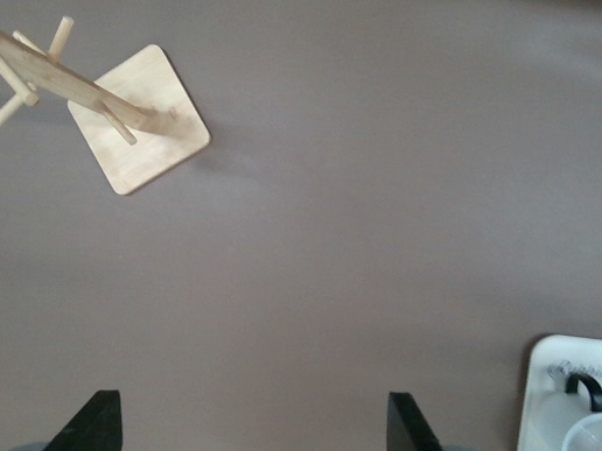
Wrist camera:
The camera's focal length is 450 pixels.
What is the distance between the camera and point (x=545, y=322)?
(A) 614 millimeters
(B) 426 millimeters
(A)
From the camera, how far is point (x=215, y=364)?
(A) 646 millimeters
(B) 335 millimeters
(A)
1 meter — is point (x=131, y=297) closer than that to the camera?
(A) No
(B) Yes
(B)
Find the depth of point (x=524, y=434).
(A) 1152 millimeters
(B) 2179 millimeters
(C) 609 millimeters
(C)
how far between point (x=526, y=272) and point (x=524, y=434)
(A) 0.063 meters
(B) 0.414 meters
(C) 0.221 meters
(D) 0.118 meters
(C)
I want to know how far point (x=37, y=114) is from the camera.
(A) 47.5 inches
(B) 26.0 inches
(B)
